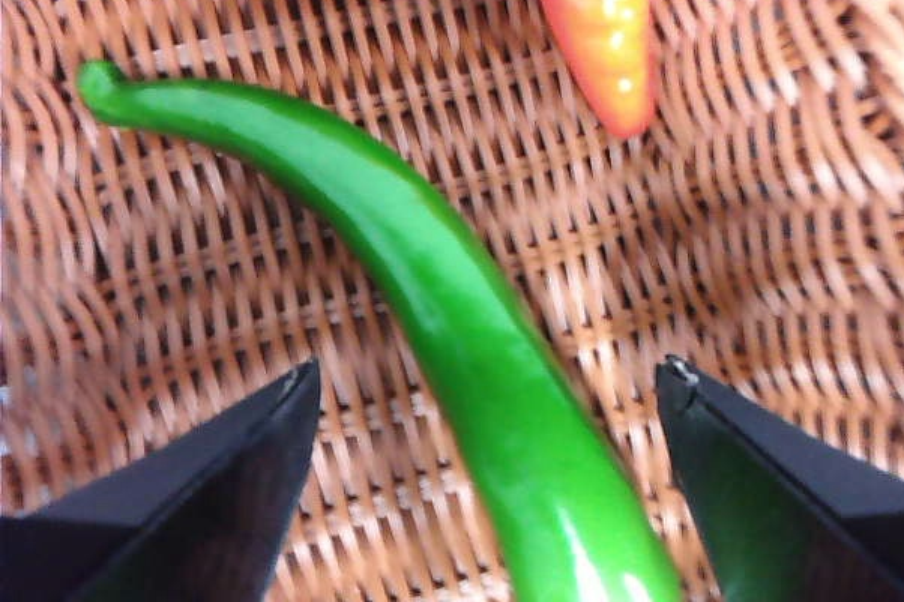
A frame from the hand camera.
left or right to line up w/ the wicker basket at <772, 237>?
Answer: Right
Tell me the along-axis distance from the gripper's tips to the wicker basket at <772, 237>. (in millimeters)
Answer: 26 millimeters
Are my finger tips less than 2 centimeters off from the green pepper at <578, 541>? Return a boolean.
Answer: False
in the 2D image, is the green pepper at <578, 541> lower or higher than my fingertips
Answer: Lower
